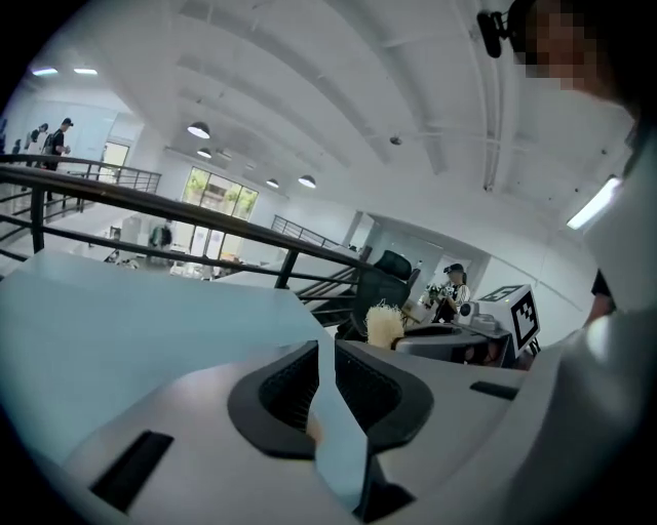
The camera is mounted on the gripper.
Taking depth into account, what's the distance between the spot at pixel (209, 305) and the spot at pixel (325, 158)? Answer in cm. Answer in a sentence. The direct distance between the spot at pixel (209, 305) and the spot at pixel (325, 158) works out to 544.6 cm.
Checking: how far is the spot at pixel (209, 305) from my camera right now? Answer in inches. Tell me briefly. The spot at pixel (209, 305) sits 17.9 in from the camera.
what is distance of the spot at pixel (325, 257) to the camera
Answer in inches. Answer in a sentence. In this image, the depth of the spot at pixel (325, 257) is roughly 43.9 in.
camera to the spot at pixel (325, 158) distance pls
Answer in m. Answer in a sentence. The spot at pixel (325, 158) is at a depth of 4.515 m.
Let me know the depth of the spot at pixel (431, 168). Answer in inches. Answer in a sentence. In this image, the depth of the spot at pixel (431, 168) is roughly 116.5 in.
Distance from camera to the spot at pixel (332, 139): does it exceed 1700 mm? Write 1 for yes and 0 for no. 1
